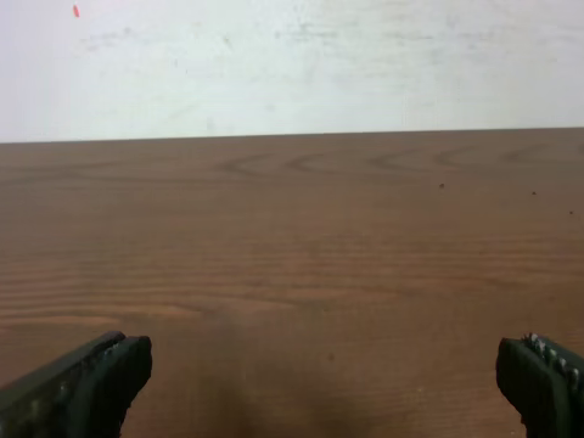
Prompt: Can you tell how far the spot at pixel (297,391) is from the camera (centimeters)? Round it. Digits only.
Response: 26

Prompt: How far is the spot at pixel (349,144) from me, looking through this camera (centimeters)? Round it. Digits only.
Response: 58

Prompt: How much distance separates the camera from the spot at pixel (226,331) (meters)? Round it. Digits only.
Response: 0.30

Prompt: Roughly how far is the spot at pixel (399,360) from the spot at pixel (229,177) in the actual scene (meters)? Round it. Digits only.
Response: 0.31

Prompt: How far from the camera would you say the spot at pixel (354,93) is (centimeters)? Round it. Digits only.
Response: 58

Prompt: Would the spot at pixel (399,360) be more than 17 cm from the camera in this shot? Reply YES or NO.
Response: YES.

